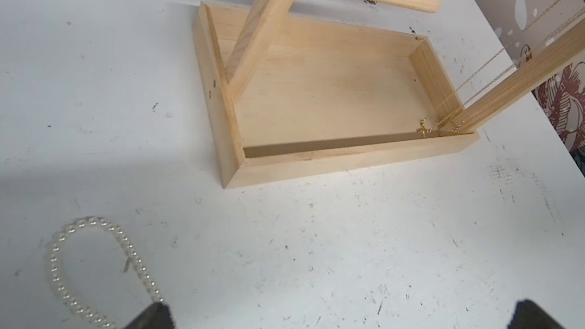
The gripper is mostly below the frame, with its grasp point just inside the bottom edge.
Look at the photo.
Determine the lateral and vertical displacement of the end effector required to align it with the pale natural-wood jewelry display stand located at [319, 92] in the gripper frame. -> left by 2.1 cm / down by 5.7 cm
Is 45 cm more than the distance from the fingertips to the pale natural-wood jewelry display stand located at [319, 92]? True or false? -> true
